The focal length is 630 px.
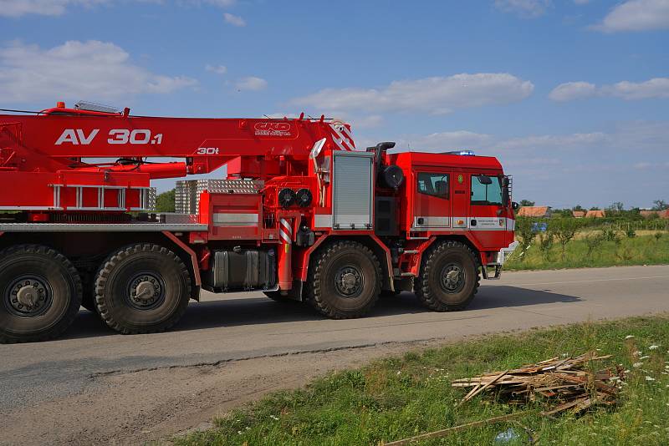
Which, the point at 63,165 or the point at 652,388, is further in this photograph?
the point at 63,165

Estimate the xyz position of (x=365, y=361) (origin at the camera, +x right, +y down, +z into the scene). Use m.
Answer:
(0.39, 1.71, 7.83)

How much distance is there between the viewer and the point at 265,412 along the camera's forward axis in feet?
18.4

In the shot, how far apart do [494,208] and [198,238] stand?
588cm

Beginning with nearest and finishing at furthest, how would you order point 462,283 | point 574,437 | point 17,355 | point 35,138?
point 574,437, point 17,355, point 35,138, point 462,283

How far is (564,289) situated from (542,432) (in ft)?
36.6

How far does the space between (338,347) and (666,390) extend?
4009 millimetres

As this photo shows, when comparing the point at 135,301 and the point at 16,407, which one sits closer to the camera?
the point at 16,407

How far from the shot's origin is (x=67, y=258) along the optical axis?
9.11 m

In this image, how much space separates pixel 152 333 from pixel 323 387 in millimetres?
4004

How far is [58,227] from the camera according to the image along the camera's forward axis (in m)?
8.77

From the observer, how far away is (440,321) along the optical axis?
35.6 feet

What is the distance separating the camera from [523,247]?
25.2m

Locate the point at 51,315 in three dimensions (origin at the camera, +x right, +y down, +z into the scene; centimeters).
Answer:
(-390, 127, 873)

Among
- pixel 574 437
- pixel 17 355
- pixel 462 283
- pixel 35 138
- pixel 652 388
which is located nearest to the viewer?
pixel 574 437

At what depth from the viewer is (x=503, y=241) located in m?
12.5

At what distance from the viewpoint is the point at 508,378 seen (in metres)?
5.98

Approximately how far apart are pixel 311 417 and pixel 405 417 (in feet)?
2.67

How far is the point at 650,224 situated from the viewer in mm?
55062

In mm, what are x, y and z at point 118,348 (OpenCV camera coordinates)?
(-2848, 1658, 8344)

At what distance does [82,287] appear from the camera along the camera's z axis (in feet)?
30.6

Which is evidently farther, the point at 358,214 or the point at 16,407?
the point at 358,214

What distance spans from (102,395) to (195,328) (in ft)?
11.9
